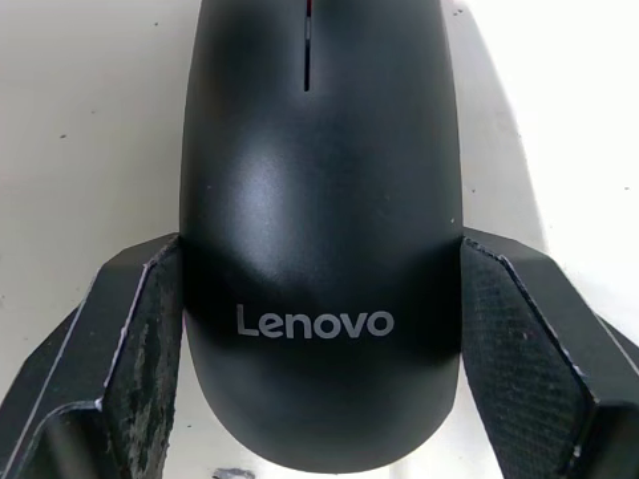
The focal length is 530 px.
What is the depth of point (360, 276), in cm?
8.2
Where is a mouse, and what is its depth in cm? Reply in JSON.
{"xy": [322, 197], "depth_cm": 8.6}
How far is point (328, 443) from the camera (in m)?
0.08
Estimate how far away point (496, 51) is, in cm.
12.4
